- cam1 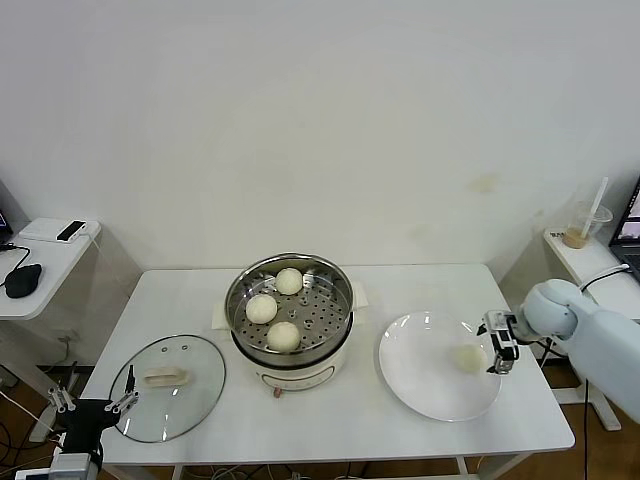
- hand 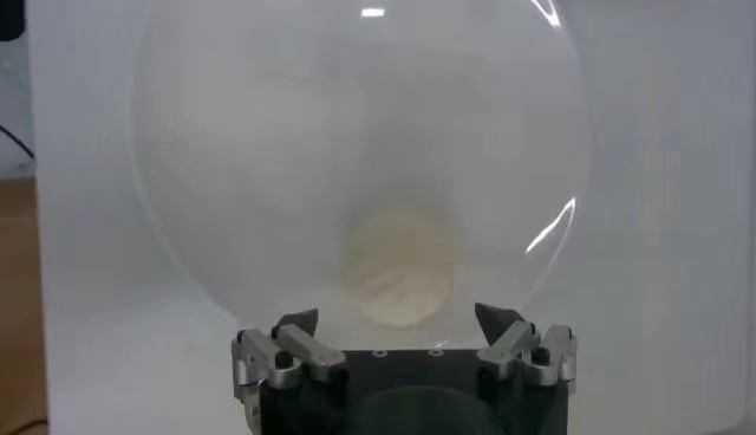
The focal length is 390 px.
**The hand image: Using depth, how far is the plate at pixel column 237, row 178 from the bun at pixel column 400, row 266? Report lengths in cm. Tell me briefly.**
Approximately 12.7 cm.

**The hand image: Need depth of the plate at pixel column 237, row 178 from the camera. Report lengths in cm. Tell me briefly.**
25.1 cm, roughly.

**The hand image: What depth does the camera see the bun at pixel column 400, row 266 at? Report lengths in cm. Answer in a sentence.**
I'd say 28.4 cm.

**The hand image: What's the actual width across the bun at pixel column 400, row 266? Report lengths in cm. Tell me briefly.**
Roughly 8.2 cm.

